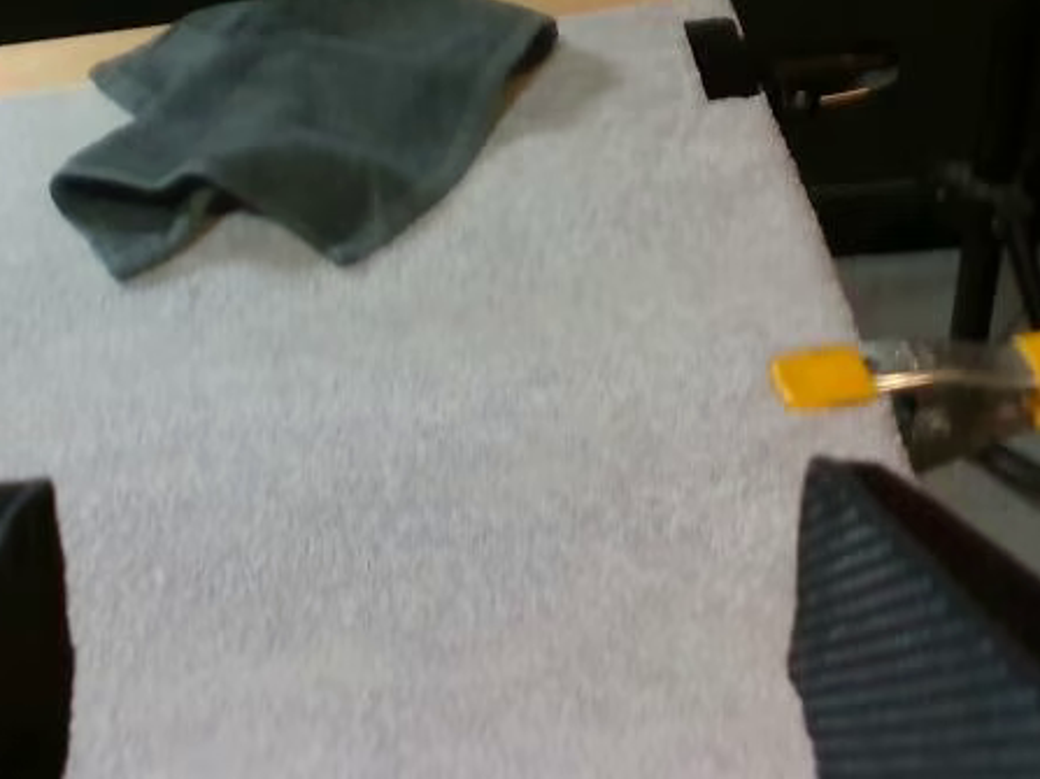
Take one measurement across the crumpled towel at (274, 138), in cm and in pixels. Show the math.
Actual span ≈ 26.2 cm
Endpoints: (71, 225), (550, 20)
Span in pixels = sqrt((550 - 71)^2 + (225 - 20)^2) = 521 px
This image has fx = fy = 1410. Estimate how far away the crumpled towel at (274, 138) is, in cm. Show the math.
Depth = focal length * actual span / span in pixels = 1410 * 26.2 / 521 = 70.9 cm
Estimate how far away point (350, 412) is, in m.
0.58
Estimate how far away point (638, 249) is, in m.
0.63
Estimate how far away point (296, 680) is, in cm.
48.5
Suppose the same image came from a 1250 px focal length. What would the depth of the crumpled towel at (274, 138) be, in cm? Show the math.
Depth = focal length * actual span / span in pixels = 1250 * 26.2 / 521 = 62.9 cm
